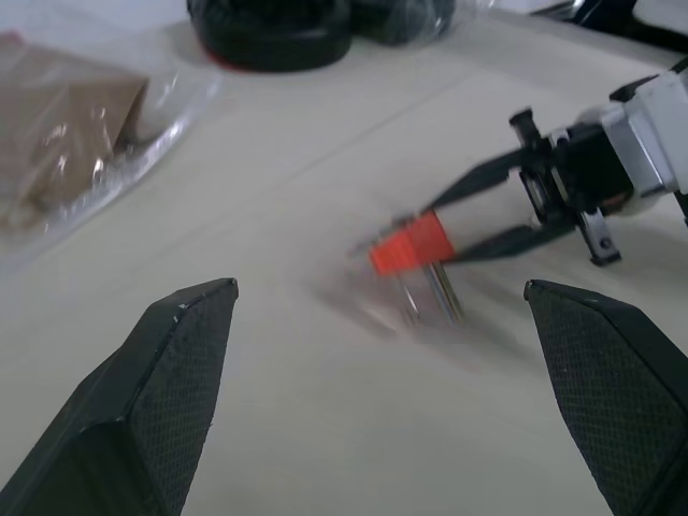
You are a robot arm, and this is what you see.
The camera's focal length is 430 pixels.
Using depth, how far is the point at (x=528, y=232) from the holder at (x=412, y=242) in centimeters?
6.2 cm
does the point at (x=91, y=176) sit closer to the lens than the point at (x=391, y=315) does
no
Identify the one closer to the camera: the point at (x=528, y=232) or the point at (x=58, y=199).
the point at (x=528, y=232)
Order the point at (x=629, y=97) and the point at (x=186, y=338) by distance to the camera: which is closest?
the point at (x=186, y=338)
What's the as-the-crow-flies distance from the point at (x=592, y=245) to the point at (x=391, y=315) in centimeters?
11.2 cm
